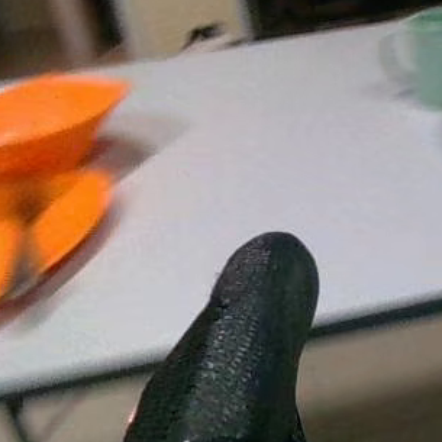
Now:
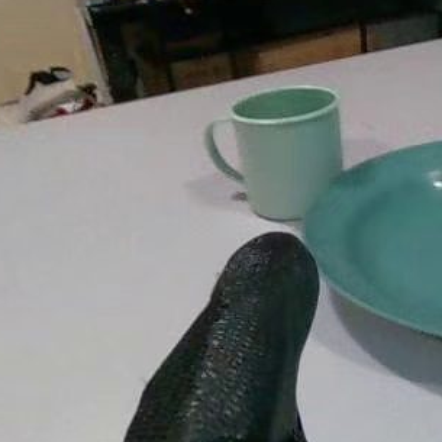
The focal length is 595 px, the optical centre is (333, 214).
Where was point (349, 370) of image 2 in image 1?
out of view
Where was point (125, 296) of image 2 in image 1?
[328, 143]
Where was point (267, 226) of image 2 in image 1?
[426, 110]
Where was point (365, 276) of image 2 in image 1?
out of view
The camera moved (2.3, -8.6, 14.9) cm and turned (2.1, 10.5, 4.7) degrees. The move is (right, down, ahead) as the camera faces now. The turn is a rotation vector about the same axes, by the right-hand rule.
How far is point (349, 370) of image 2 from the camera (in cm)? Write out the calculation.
Same point in image 1: out of view, so can't triangulate
Depth ≈ 27.5 cm
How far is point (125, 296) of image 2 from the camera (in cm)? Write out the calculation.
Same point in image 1: (328, 143)
Lens distortion: small
With the camera's turn undone = (328, 143) rotated by (-2.1, -10.5, -4.7) degrees = (213, 169)
Disparity in y = 169 - 296 = -127 px
Pixels from centre = 169 - 214 = -45 px
Depth = (focal length * move down - pixels from centre * move ahead) / disparity = (595 * (-8.6) - (-45) * 14.9) / (-127) = (-5117 - (-670.5)) / (-127) = -4446.5 / (-127) = 35.0 cm
